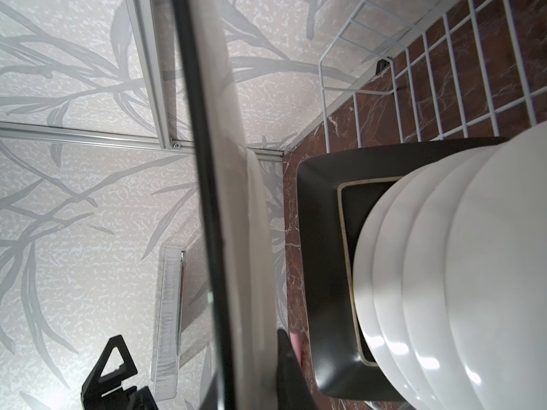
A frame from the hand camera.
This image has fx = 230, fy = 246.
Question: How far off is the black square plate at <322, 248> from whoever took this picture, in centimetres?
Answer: 21 centimetres

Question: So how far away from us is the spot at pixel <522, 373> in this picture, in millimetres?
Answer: 113 millimetres

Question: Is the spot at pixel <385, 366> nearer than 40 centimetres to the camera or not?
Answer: yes

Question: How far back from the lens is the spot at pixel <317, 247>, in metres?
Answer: 0.21 metres

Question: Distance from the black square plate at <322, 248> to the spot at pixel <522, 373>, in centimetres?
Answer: 12 centimetres

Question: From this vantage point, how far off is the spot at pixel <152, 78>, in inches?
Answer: 16 inches

